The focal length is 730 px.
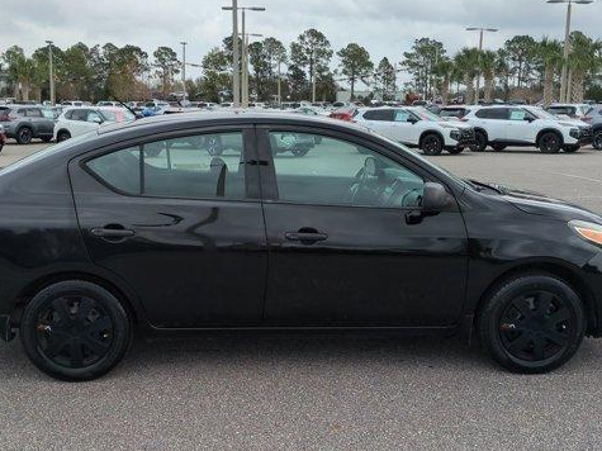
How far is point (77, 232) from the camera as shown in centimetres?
395

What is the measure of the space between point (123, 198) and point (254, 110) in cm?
105

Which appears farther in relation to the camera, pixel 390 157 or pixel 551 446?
pixel 390 157

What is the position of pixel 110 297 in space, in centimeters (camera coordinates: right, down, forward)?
(-106, 40, 402)

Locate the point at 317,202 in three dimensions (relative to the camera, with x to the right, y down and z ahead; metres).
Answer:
(0.09, -0.13, 4.14)

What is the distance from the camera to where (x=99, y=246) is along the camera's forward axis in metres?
3.97

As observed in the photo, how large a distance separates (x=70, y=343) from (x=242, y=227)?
1.17 metres

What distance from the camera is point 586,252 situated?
4241 millimetres

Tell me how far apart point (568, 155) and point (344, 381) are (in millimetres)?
22663

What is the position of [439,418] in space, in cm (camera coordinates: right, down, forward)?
(70, 98, 373)

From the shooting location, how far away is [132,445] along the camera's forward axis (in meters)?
3.39

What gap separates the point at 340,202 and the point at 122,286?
52.0 inches

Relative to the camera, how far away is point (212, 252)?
4.03 m

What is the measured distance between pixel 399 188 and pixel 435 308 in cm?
72

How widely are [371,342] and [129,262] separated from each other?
5.76 feet

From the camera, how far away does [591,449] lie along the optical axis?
3435 mm

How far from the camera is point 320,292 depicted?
4.11 m

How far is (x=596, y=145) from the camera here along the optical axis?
28.1 meters

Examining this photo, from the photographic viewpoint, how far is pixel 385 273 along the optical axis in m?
4.13

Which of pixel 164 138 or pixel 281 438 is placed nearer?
pixel 281 438

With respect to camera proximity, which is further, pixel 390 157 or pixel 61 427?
pixel 390 157
